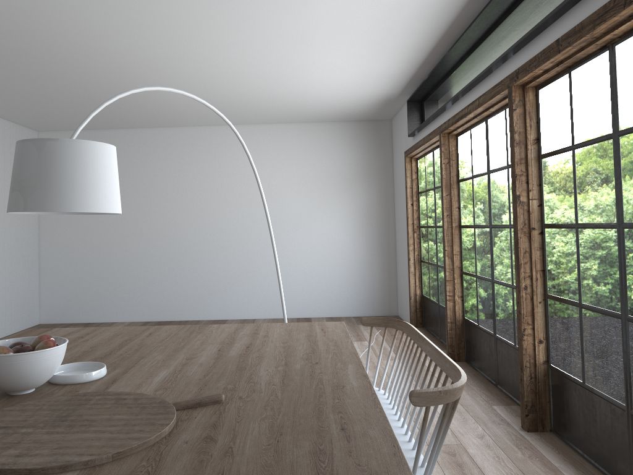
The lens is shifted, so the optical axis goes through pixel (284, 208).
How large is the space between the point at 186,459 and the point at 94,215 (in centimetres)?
723

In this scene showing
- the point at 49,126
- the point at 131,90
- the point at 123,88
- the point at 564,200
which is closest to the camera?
the point at 131,90

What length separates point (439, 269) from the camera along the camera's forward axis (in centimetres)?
604

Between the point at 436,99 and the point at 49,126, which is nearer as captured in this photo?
the point at 436,99

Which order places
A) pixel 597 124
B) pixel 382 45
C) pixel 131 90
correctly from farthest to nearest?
pixel 382 45 → pixel 597 124 → pixel 131 90

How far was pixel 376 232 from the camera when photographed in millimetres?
7929

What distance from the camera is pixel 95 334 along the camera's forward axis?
3.01 metres

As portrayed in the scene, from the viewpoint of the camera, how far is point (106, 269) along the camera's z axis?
8032mm

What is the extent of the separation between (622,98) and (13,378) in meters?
2.80

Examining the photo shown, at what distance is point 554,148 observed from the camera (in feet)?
10.6

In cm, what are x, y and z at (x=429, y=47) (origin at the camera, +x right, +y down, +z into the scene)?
(126, -140, 479)

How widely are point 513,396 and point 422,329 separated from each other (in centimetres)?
278

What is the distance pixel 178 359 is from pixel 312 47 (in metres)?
3.16

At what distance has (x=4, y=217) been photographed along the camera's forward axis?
7158 mm

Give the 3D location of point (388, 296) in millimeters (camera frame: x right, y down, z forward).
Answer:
(1500, 1276, 7891)

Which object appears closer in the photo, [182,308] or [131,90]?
[131,90]

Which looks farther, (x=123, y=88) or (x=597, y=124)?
(x=123, y=88)

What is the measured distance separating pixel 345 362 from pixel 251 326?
970 millimetres

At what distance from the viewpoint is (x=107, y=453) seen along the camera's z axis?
4.37 ft

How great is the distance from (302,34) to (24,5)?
2013 millimetres

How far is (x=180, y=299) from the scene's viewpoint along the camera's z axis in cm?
798

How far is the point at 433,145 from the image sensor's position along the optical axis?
5.91m

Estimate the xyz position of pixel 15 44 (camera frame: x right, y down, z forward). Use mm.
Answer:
(-2179, -1321, 4402)
